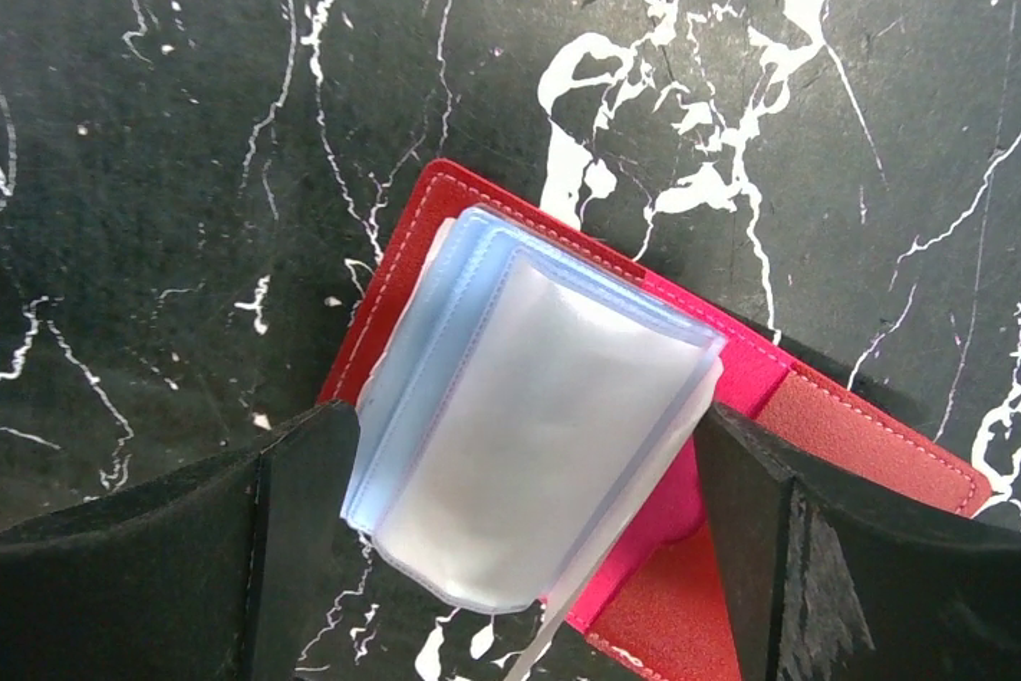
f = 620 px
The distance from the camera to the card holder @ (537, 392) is 6 inches.
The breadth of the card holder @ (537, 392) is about 3 inches.
